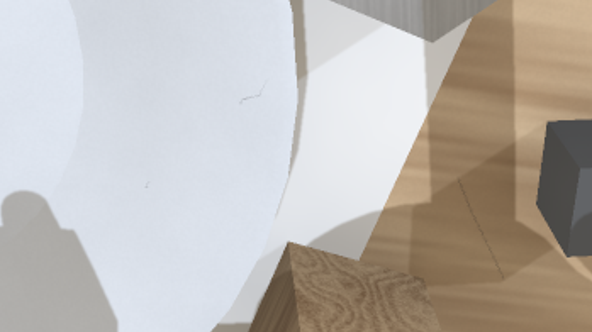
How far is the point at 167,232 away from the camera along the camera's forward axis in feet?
0.685

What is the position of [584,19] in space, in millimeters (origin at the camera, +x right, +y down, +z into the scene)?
(61, -31, 210)

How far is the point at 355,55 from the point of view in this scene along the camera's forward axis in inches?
8.22

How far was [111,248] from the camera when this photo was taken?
21.5 centimetres

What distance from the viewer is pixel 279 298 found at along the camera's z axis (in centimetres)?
22.4

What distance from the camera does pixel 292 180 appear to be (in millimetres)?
223

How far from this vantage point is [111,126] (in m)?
0.205

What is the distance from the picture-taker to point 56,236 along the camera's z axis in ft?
0.712

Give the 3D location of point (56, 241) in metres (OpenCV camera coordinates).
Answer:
(-0.055, 0.017, 0.217)

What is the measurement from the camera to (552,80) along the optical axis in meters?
0.216

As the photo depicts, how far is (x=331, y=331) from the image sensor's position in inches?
8.08
